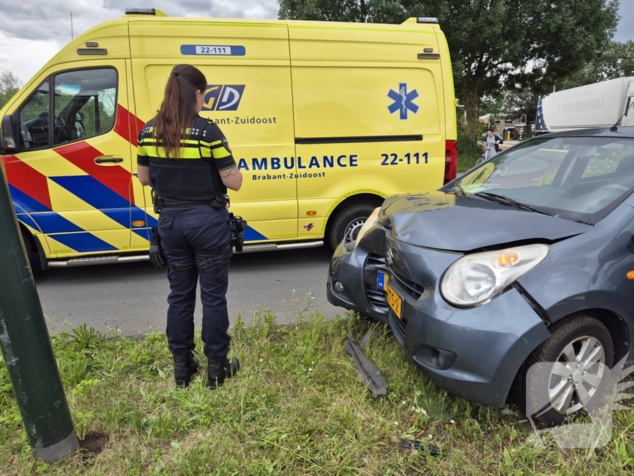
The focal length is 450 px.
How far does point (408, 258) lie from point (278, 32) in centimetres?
327

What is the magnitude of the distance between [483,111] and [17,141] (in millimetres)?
66501

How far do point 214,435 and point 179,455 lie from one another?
20cm

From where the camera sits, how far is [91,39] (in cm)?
430

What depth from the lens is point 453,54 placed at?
1472 cm

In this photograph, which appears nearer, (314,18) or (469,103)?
(314,18)

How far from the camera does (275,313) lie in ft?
12.8

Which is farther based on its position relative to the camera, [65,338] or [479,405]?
[65,338]

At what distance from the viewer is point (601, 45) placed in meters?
14.8

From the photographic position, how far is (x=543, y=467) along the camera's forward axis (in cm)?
199

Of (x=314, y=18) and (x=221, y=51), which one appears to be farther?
(x=314, y=18)

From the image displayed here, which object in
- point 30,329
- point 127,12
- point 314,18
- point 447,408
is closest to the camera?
point 30,329

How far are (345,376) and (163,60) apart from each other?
3.51 metres

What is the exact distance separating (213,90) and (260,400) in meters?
3.20

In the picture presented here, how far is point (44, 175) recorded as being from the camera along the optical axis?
4359 millimetres

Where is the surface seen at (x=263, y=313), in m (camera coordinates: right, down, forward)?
(-0.47, 0.67, 3.96)

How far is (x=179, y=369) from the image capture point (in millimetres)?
2662

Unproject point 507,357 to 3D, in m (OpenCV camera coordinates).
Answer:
(0.86, 0.54, 1.98)

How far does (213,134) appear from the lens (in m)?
2.41

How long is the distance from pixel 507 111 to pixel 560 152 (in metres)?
70.8

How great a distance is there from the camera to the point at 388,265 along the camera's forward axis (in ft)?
8.46

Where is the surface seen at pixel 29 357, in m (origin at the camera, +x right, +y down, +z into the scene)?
(-1.23, 0.51, 1.94)

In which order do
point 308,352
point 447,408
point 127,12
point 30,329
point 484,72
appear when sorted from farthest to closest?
1. point 484,72
2. point 127,12
3. point 308,352
4. point 447,408
5. point 30,329
